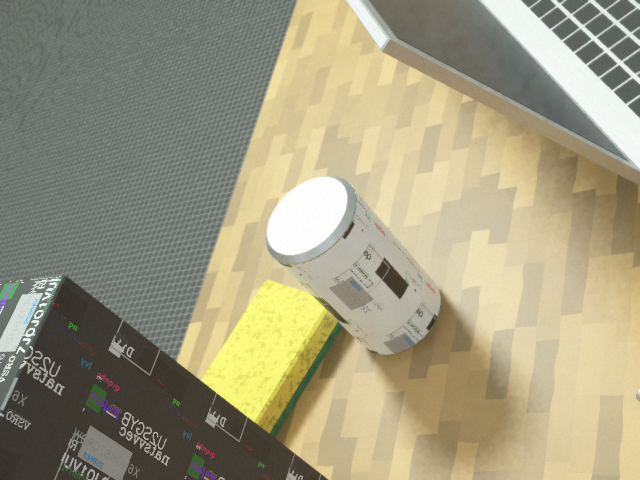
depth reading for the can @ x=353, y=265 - 61 centimeters.
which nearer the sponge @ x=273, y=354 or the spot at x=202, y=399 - The spot at x=202, y=399.
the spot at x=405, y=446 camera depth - 63 centimeters.
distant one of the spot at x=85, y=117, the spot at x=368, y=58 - The spot at x=85, y=117.
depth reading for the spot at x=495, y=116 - 76 centimeters.
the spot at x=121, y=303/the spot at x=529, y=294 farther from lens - The spot at x=121, y=303.
